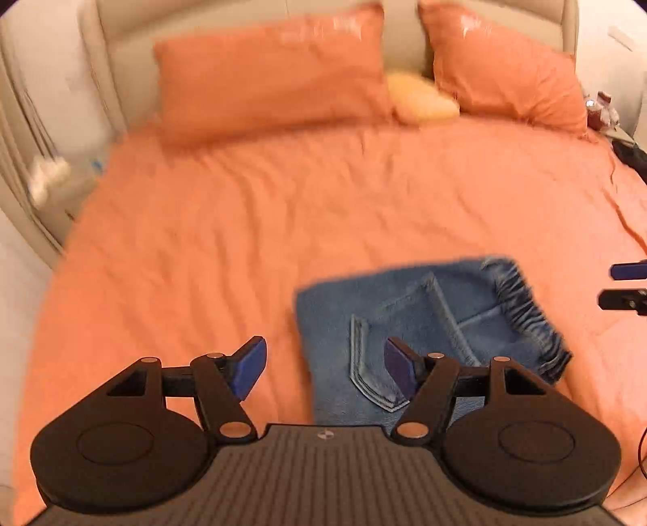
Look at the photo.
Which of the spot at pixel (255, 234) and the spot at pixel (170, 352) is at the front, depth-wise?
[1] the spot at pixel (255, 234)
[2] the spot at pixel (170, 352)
[2]
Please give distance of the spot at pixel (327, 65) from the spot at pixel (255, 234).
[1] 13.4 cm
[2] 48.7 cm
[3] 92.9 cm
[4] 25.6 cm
[2]
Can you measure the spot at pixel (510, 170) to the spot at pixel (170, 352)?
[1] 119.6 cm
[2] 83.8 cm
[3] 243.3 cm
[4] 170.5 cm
[2]
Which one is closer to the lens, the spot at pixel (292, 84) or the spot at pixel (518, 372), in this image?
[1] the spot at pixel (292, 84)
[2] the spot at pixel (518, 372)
[2]
